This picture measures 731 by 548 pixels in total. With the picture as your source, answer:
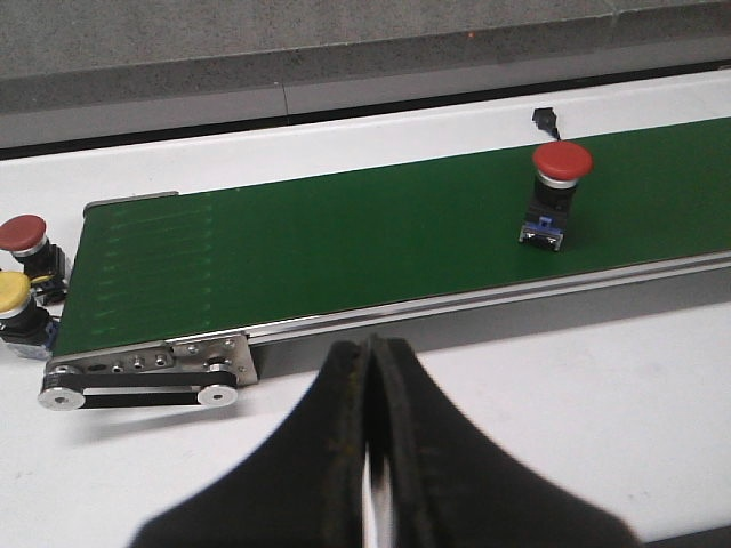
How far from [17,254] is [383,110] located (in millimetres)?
406

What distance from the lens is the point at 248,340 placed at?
39.1 cm

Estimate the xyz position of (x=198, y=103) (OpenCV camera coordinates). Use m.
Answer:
(-0.186, -0.161, 0.623)

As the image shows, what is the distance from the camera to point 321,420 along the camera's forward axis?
0.277 ft

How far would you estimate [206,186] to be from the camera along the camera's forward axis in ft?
1.93

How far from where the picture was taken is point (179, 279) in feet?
1.37

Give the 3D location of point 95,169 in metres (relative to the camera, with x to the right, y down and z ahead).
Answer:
(-0.295, -0.086, 0.613)

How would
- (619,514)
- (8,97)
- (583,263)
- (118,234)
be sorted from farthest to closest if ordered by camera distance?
1. (8,97)
2. (118,234)
3. (583,263)
4. (619,514)

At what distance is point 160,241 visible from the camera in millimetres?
443

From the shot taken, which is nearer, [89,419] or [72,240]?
[89,419]

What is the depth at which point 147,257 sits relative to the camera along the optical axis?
0.43 m

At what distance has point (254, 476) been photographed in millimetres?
69

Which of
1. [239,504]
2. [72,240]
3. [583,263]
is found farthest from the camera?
[72,240]

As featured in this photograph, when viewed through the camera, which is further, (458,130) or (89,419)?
(458,130)

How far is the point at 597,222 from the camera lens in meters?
0.44

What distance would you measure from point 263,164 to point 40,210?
22.8 cm

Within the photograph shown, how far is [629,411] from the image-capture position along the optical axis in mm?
406

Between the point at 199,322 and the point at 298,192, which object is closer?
the point at 199,322

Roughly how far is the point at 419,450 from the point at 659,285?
471 millimetres

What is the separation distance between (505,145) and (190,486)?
1.481 ft

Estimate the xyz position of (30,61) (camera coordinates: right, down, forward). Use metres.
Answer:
(-0.349, -0.195, 0.585)

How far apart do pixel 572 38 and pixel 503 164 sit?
0.771ft

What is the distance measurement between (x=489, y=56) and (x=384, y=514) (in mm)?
608
